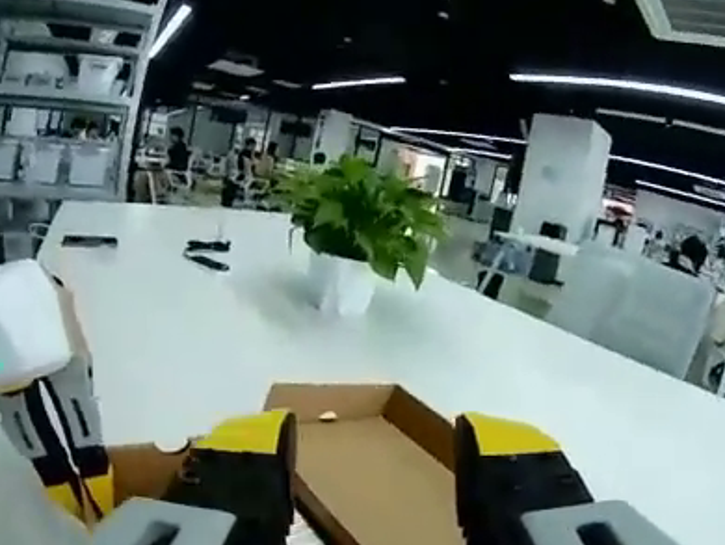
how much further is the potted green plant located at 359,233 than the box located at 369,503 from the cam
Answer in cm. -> 47.1 centimetres
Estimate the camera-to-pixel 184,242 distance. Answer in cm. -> 108.8 centimetres
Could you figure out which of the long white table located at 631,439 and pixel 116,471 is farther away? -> the long white table located at 631,439
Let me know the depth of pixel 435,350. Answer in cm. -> 73.7 centimetres
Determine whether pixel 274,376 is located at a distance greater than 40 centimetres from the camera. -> yes
